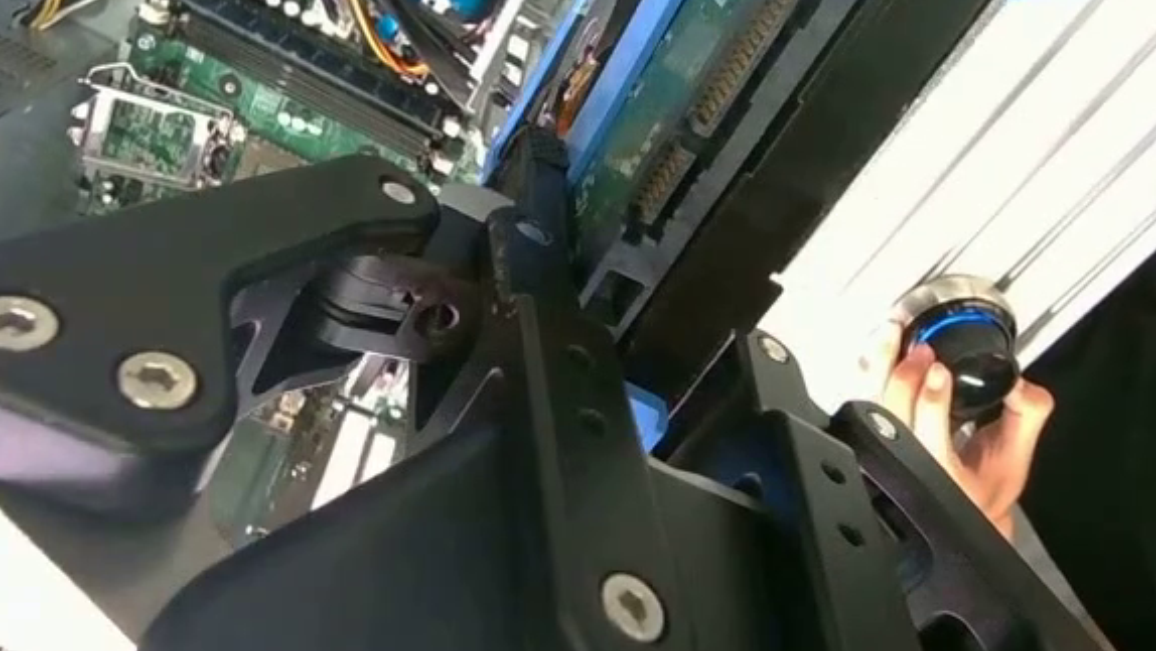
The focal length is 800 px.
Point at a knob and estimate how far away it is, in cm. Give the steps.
Location: (961, 315)
Endpoints: (952, 276), (964, 422)
Span in the image = sqrt((964 - 952)^2 + (422 - 276)^2) = 146 px
Actual span: about 8.5 cm
Distance = focal length * actual span / span in the image = 800 * 8.5 / 146 = 46.6 cm
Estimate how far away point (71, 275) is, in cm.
7.0
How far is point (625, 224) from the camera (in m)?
0.119
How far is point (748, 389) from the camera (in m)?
0.109
